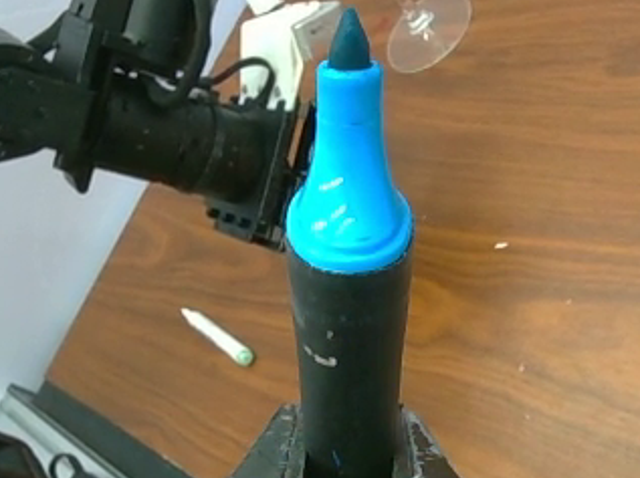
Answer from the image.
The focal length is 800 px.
> what is distance between the spot at (x=475, y=442) and the spot at (x=556, y=136)
1. 14.4 centimeters
2. 20.7 centimeters
2.
> What depth does the camera see the spot at (x=556, y=136) at?
1. 51.7 centimeters
2. 103.5 centimeters
3. 146.5 centimeters
4. 73.1 centimeters
1.
> In the actual world, the spot at (x=471, y=305) is how far from the spot at (x=69, y=160)?
1. 25.0 centimeters
2. 48.8 centimeters
1.
> Checking: how far is the spot at (x=475, y=442) from my camera right now?
1. 132.5 centimeters
2. 229.1 centimeters
3. 76.6 centimeters
4. 44.3 centimeters
4.
> Find the distance between the spot at (x=69, y=160) and the camera.
1. 44.1 centimeters
2. 21.8 centimeters
1.
> By what amount is the spot at (x=400, y=170) deeper than the spot at (x=471, y=305)?
1. 5.2 centimeters
2. 10.5 centimeters
3. 2.6 centimeters
4. 21.2 centimeters
2.
